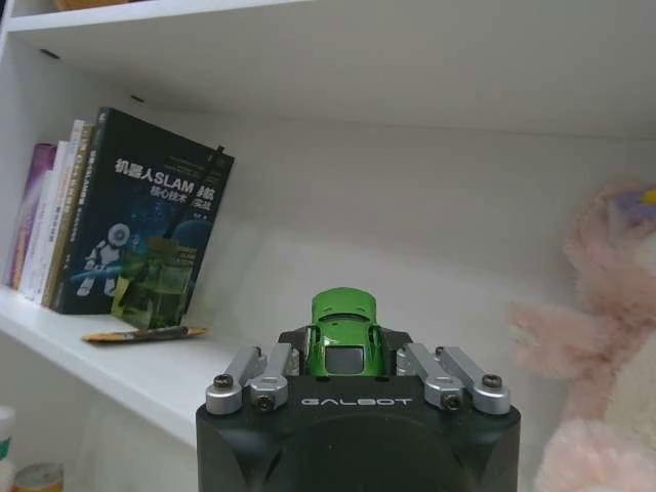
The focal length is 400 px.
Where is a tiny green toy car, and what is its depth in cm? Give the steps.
Pixel: (344, 343)
Edge pixels: (309, 331), (379, 331)
Apparent size = 379 - 309 = 70 px
Real size ≈ 3.6 cm
Distance from the camera = focal length · real size / apparent size = 400 · 3.6 / 70 = 20.6 cm
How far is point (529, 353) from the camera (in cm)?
31.9
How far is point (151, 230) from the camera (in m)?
0.550
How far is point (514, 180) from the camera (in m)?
0.436
